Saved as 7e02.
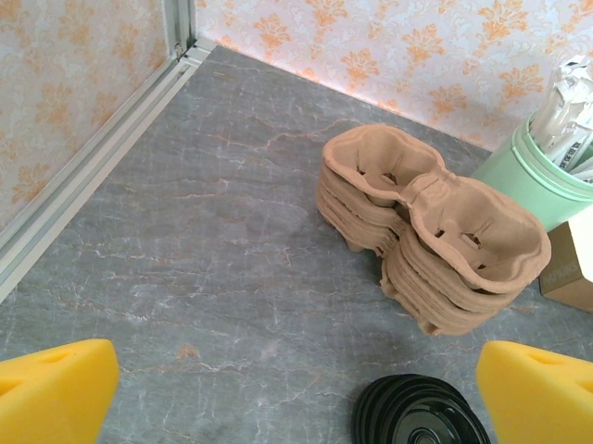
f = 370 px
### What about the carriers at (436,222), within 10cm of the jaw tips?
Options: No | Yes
No

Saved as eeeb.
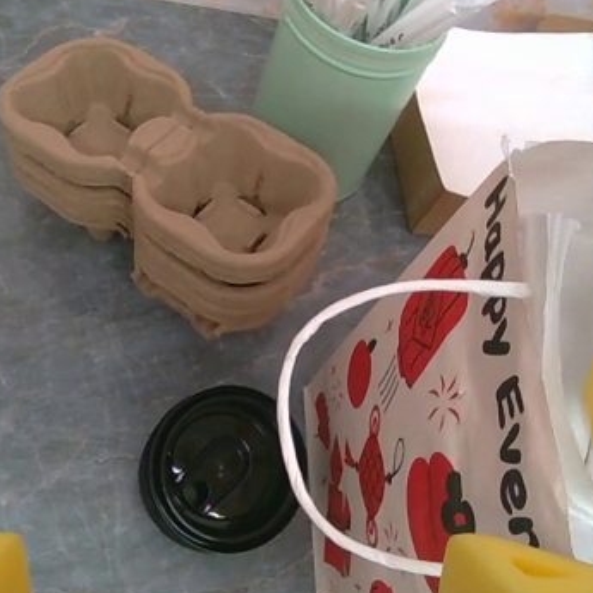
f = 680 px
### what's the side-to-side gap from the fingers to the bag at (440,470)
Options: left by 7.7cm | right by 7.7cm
right by 7.7cm

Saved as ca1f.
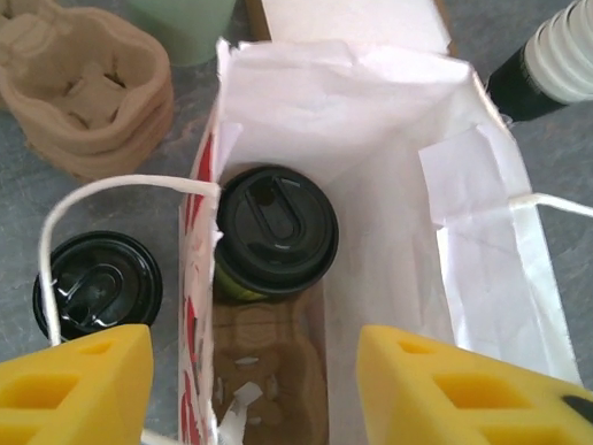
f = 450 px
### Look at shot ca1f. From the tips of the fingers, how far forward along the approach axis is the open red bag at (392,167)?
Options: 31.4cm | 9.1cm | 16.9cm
16.9cm

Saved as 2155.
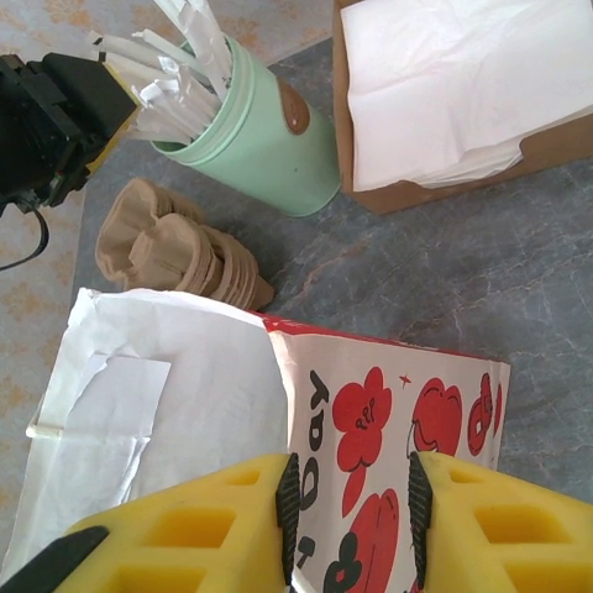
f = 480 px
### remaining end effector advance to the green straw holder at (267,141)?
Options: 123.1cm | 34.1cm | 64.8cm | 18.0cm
34.1cm

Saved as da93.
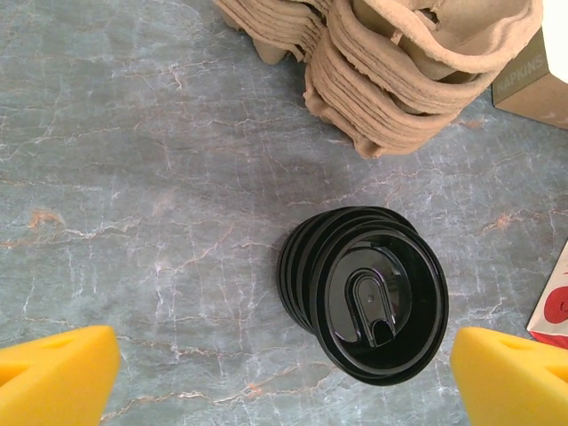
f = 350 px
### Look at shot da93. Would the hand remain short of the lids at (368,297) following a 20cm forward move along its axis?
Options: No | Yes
No

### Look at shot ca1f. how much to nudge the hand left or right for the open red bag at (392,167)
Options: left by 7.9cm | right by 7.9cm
right by 7.9cm

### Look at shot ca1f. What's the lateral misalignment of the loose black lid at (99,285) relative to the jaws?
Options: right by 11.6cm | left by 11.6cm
left by 11.6cm

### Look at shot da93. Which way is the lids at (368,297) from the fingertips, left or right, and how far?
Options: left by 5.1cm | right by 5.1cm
right by 5.1cm

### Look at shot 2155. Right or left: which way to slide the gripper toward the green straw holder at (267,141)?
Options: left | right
left

